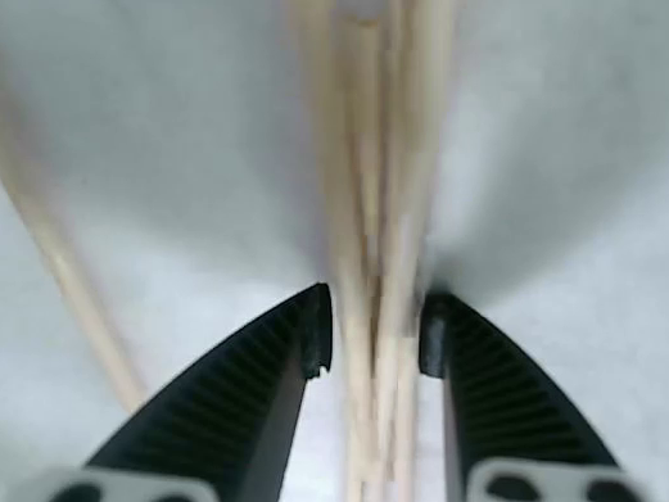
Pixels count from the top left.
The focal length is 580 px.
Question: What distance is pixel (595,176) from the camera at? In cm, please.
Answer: 9.6 cm

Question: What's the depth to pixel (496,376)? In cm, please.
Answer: 9.9 cm

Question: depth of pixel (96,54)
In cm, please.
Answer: 10.1 cm

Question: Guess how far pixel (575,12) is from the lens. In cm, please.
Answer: 8.0 cm

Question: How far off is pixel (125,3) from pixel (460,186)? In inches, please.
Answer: 2.5 in

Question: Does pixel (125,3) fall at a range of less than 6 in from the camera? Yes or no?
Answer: Yes

